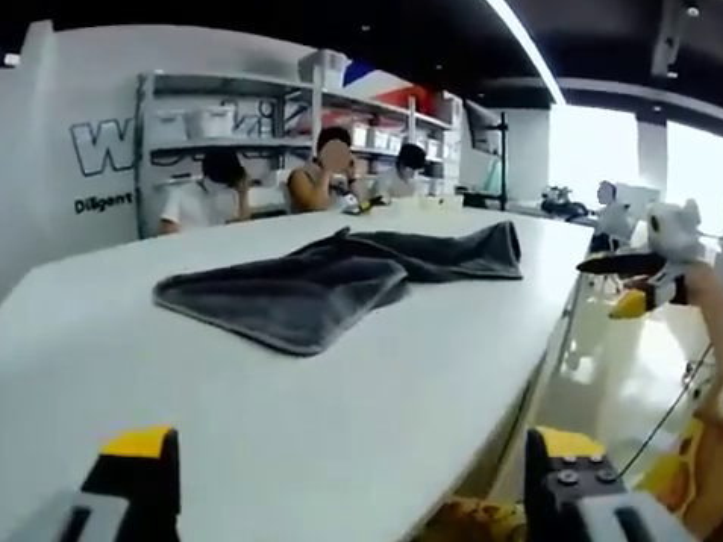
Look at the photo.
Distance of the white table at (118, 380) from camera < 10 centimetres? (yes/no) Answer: no
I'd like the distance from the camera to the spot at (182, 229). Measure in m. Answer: roughly 1.636 metres
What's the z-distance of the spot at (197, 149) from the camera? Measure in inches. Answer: roughly 90.9 inches
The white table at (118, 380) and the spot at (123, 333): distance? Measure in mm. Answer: roughly 128 millimetres
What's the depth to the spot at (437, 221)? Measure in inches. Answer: roughly 54.1 inches
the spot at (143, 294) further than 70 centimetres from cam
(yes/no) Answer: no
